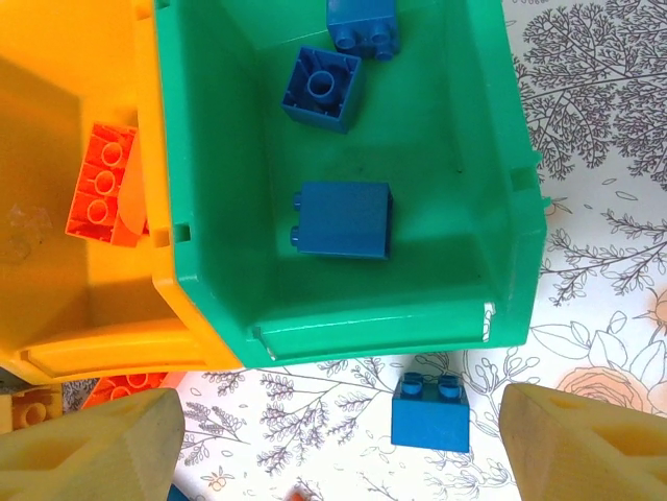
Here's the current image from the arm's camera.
What distance separates the orange brick at pixel (x=101, y=183) from the camera? [centimetres] Round it.
=> Roughly 22 cm
I'm trying to figure out how much farther back the orange-yellow bin at pixel (x=63, y=344) is than the green bin at pixel (x=500, y=157). Any idea? [centimetres] Round it.
=> Roughly 7 cm
From where this photo was taken, how far away is point (x=345, y=266)? [centimetres] Round it.
=> Roughly 21 cm
